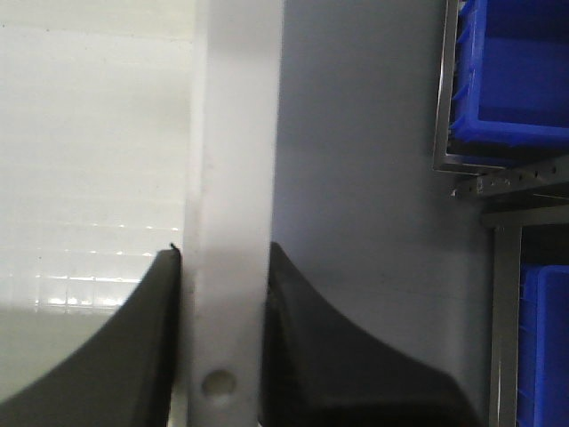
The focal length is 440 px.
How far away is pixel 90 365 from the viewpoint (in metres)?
0.07

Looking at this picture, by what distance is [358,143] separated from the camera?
1.02 m

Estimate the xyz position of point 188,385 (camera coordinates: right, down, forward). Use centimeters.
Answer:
(-1.8, 3.6, 8.6)

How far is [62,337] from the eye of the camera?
0.28 m

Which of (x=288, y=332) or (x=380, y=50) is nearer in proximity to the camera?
(x=288, y=332)

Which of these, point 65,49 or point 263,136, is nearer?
point 263,136

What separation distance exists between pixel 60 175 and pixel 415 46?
0.93m

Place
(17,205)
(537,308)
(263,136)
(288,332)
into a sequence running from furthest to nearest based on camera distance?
(537,308), (17,205), (263,136), (288,332)

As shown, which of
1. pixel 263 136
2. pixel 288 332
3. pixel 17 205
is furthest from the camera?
pixel 17 205

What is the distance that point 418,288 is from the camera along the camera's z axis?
100.1 centimetres

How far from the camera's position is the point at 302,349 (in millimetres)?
69

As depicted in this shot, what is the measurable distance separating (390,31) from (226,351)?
106.6cm

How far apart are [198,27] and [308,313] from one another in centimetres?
6.5

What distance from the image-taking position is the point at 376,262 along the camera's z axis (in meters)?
1.01

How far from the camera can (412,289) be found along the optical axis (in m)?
1.00

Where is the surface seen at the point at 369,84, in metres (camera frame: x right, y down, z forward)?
(0.202, -0.266, 1.025)

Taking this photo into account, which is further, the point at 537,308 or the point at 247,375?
the point at 537,308

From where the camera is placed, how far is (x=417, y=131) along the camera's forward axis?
1.03 m

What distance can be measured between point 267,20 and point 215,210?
0.139 ft

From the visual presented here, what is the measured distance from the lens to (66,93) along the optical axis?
0.988 feet

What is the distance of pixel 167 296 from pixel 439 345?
1.02 m

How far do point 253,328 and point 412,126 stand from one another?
100.1 cm

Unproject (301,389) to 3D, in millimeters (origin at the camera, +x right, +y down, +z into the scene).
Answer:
(3, 25, 58)
